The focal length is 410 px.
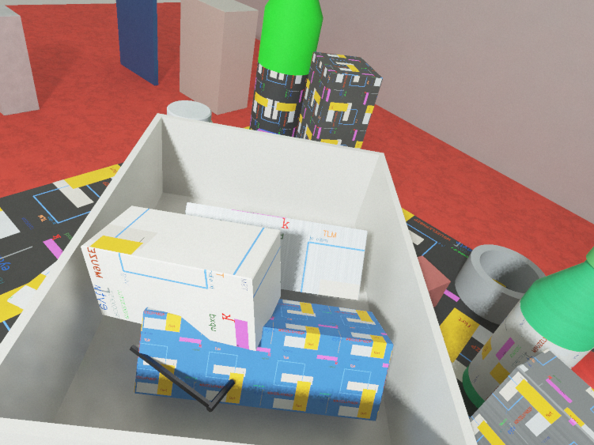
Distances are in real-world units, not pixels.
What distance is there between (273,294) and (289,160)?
259 millimetres

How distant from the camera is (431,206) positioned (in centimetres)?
240.6

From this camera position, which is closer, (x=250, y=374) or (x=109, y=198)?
(x=250, y=374)

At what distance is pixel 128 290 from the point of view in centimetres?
32.0

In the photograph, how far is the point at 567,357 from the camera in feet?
1.135

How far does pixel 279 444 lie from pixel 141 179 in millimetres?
316

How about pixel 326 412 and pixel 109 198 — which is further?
pixel 109 198

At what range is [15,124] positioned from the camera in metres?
2.256

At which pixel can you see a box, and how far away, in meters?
(282, 364), 0.333 meters

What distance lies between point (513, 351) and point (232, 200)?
0.395 meters

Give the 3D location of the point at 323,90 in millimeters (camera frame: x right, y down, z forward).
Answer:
(33, -170, 534)

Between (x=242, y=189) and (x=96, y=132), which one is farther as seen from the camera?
(x=96, y=132)

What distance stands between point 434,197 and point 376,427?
2274mm

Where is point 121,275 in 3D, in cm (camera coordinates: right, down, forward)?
(-13.4, 4.0, 31.3)

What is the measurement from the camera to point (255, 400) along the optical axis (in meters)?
0.336

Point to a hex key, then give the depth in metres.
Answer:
[183,386], 0.311 metres

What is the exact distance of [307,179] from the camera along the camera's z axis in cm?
57.6

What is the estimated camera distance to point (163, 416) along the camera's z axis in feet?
1.145

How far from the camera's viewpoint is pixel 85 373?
36.5 centimetres
